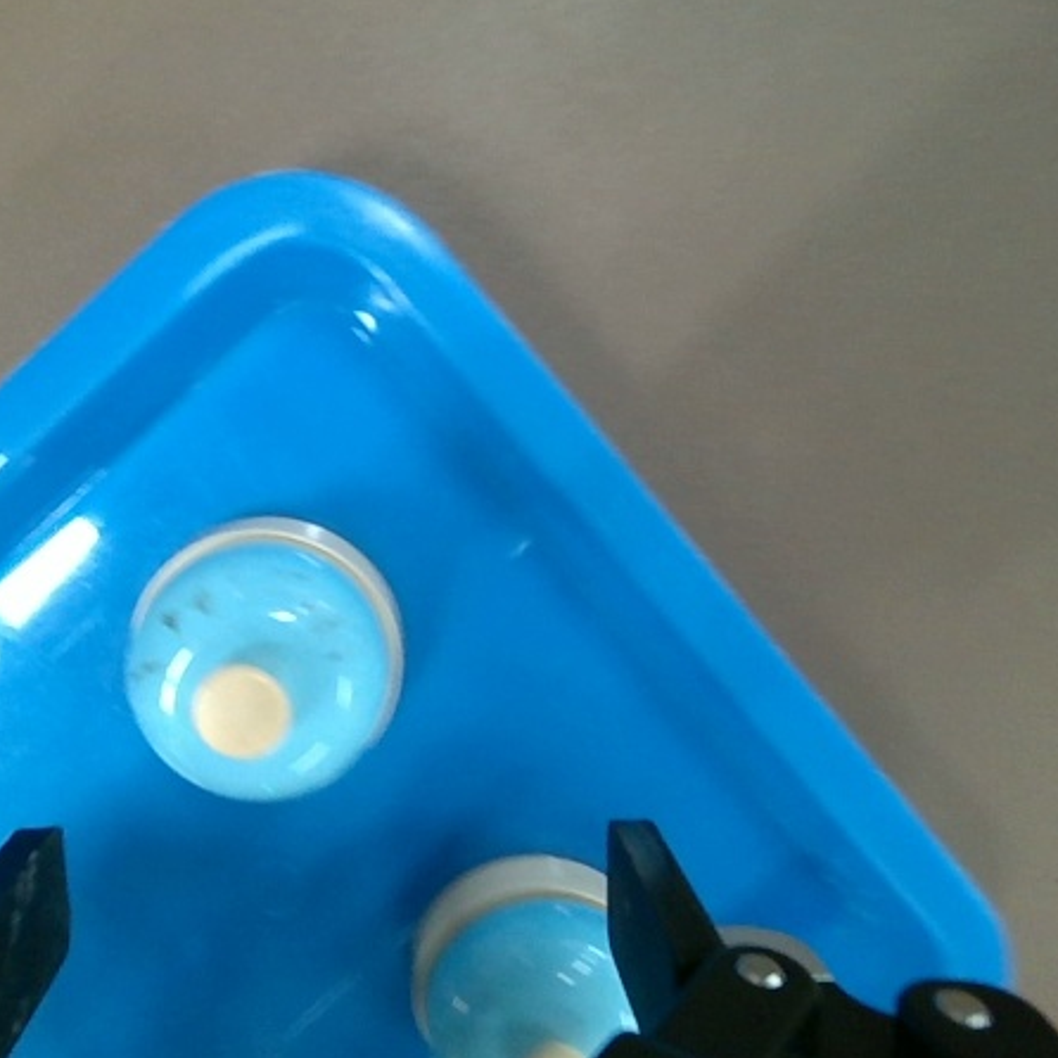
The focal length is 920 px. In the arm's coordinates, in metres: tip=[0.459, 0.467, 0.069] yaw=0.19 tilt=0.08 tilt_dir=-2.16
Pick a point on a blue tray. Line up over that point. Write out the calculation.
Blue tray: at (292, 359)
Going straight down, the gripper lands at: (355, 748)
Offset right in the image ≈ -0.016 m
Offset up in the image ≈ 0.083 m
Image right, in the arm's axes = (cos(yaw), sin(yaw)) = (cos(0.19), sin(0.19)) = (0.982, 0.189)
Image up, in the arm's axes = (-sin(yaw), cos(yaw)) = (-0.189, 0.982)
Move = offset right · image right + offset up · image up = -0.016 · (0.982, 0.189) + 0.083 · (-0.189, 0.982) = (-0.031, 0.078) m
New position = tip + move = (0.459, 0.467) + (-0.031, 0.078) = (0.428, 0.545) m
Length of the move = √((-0.031)² + 0.078²) = 0.084 m
Lined up already (within 0.02 m)? 0.084 ≥ 0.02, so no
